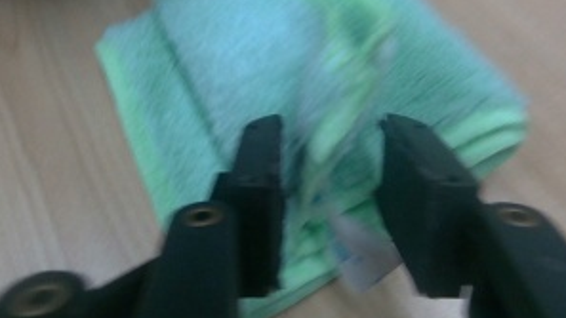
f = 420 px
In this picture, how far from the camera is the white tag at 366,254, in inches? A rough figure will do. Around 4 in.
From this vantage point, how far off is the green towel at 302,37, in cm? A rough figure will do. About 12 cm.
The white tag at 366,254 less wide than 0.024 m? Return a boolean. True
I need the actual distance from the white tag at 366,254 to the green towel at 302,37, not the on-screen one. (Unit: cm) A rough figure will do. Approximately 6 cm.
